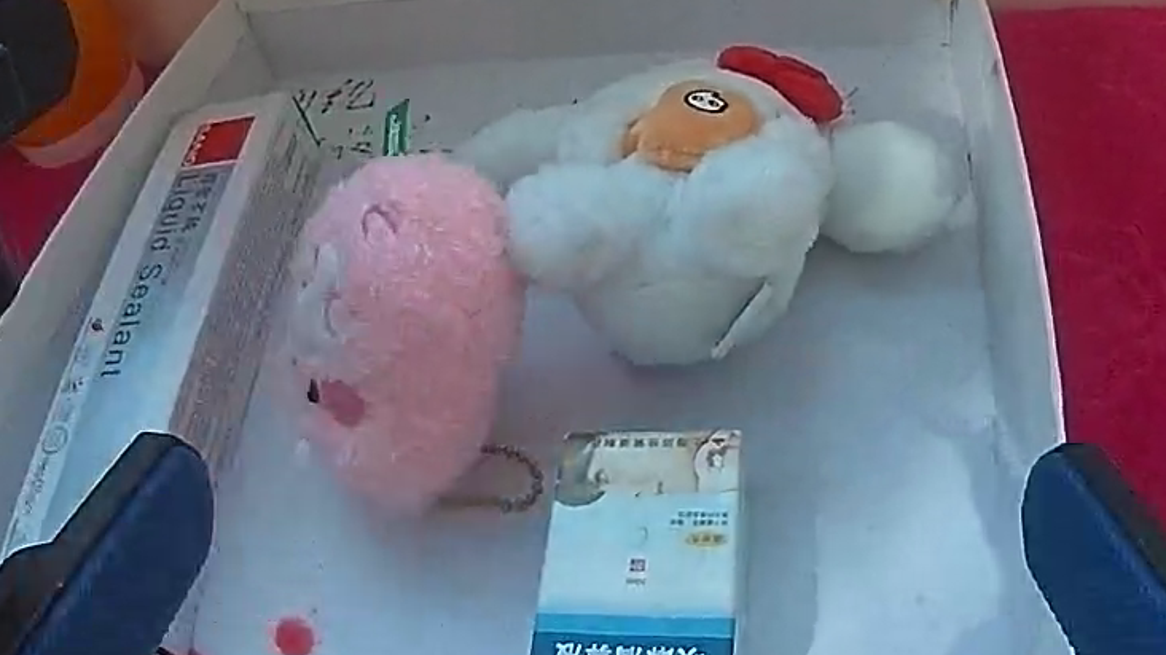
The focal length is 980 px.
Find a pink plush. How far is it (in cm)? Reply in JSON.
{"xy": [406, 356], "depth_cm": 18.5}
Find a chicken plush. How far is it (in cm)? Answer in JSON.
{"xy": [709, 212], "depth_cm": 18.9}
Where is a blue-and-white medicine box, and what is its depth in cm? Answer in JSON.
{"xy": [637, 611], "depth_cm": 16.3}
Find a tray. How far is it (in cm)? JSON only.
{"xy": [1020, 260], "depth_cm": 19.3}
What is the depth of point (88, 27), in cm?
32.9
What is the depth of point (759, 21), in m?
0.304
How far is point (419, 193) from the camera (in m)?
0.192
